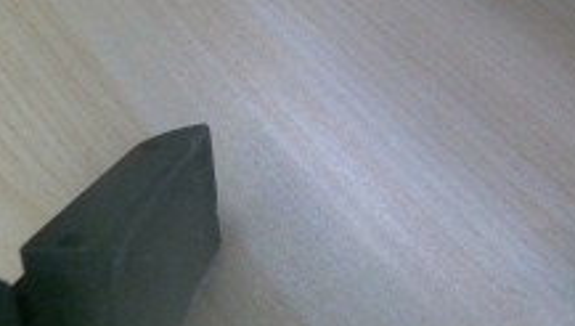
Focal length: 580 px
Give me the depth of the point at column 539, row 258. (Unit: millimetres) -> I'd estimate 96 millimetres.
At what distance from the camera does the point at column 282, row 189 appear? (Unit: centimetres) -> It's roughly 11.0 centimetres from the lens.
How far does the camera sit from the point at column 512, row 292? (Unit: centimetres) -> The point at column 512, row 292 sits about 9.5 centimetres away.
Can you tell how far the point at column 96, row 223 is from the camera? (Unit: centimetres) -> That's 6.9 centimetres.
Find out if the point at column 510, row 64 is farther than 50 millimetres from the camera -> yes
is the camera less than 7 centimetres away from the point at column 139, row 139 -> no
